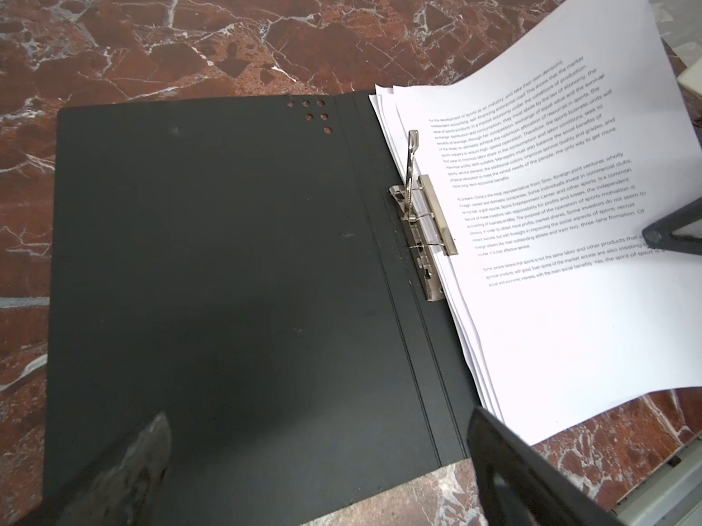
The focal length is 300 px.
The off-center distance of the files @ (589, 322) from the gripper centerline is twenty-three centimetres right.
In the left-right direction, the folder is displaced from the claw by seven centimetres left.
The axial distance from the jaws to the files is fourteen centimetres.
